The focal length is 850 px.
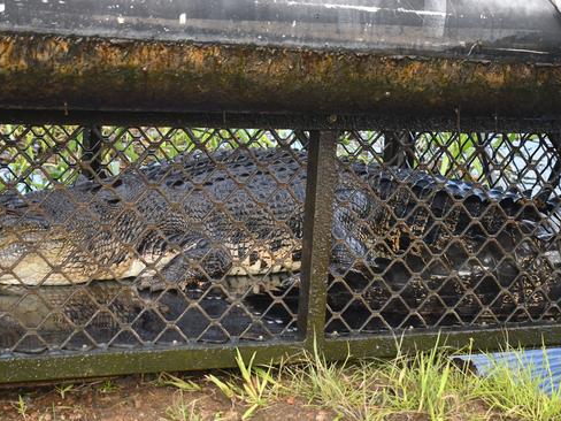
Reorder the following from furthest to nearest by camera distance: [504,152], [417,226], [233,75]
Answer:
1. [504,152]
2. [417,226]
3. [233,75]

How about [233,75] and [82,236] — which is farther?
[82,236]

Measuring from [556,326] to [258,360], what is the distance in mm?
913

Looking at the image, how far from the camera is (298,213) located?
3.81 metres

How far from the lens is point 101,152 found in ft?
7.98

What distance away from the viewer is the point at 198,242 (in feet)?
11.6

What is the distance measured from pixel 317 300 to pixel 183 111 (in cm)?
65

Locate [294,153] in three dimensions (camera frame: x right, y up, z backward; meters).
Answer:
(0.04, 0.16, -2.32)

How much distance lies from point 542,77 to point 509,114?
0.15m

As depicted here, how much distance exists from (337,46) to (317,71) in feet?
0.23

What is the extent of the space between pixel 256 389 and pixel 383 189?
175cm

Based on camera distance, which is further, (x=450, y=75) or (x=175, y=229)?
(x=175, y=229)

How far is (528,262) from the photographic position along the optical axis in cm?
303

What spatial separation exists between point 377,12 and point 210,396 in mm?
1079

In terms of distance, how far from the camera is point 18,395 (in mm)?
2219

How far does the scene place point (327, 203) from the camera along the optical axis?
2.20 metres

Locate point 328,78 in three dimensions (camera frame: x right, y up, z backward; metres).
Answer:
(0.11, 0.30, -1.93)

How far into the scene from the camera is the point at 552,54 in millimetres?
2039

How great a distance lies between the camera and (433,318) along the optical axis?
297cm

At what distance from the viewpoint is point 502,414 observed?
2190 mm

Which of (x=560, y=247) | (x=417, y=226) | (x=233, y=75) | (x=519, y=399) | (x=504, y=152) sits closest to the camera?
(x=233, y=75)

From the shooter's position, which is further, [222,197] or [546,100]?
[222,197]

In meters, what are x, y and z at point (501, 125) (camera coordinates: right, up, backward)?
(0.59, 0.23, -2.28)
